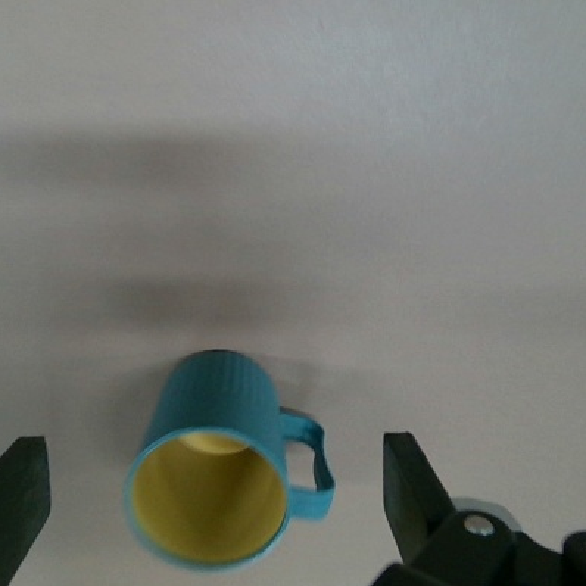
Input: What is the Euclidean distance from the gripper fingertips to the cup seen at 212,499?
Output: It measures 199 mm.
